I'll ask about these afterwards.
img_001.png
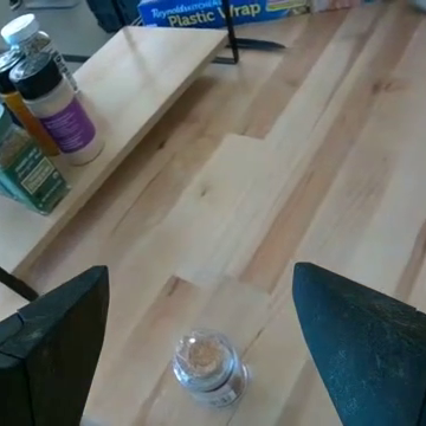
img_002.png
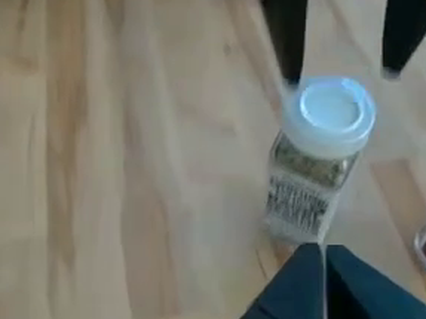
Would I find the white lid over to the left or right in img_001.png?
Left.
